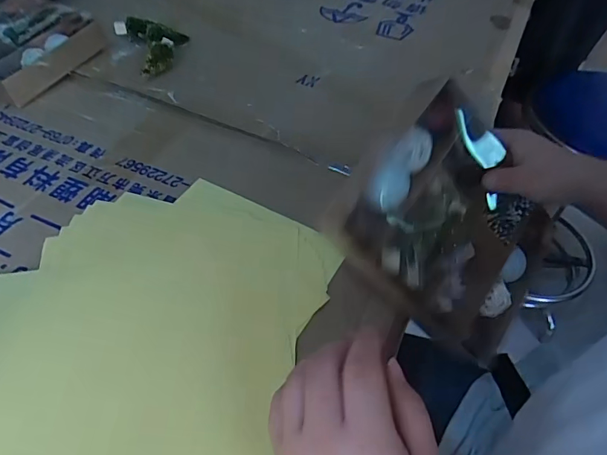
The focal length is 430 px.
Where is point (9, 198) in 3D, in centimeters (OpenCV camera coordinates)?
(-30.9, -3.1, 45.4)

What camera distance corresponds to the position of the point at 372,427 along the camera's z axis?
20.9 centimetres

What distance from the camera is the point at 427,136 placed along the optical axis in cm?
34.7

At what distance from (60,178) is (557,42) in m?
1.031

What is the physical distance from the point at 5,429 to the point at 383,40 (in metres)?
0.672

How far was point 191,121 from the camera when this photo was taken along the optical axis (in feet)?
1.761

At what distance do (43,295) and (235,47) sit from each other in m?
0.530

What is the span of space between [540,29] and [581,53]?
228 mm

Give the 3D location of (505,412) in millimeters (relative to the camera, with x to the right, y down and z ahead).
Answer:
(188, 172, 401)

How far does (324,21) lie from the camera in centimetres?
71.7

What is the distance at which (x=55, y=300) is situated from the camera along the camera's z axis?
1.261ft

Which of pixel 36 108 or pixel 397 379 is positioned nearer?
pixel 397 379

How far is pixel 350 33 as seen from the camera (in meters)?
0.682

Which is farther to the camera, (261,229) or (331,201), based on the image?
(331,201)

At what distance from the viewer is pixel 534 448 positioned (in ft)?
0.855

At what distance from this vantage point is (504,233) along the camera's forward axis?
1.311ft

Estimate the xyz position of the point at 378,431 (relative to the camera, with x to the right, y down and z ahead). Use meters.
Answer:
(0.036, 0.099, 0.208)

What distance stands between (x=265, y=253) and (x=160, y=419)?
17.0 centimetres

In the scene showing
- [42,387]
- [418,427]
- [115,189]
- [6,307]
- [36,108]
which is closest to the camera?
[418,427]

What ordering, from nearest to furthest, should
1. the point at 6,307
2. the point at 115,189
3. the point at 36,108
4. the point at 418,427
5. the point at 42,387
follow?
the point at 418,427
the point at 42,387
the point at 6,307
the point at 115,189
the point at 36,108

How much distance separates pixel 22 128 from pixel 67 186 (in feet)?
0.441

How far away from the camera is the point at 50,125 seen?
535 mm

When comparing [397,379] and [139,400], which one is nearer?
[397,379]
